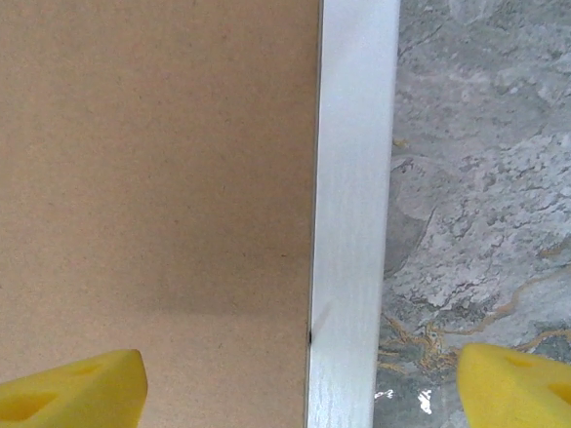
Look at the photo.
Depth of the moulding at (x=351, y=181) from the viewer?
about 9.6 centimeters
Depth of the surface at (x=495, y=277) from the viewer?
about 11.7 centimeters
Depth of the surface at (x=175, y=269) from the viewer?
about 11.7 centimeters
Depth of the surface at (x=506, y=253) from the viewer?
about 11.6 centimeters
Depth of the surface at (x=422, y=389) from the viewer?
about 12.5 centimeters
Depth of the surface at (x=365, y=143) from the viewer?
about 9.5 centimeters
